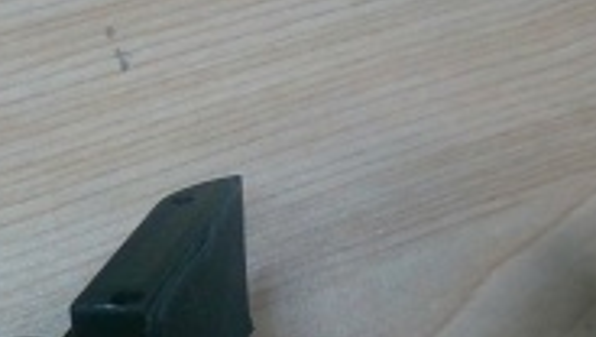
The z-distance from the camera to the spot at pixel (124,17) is 142 mm.
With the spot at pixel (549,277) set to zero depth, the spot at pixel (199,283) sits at -27 mm.
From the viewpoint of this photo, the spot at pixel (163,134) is 127 mm away.
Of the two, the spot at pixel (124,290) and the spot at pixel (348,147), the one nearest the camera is the spot at pixel (124,290).
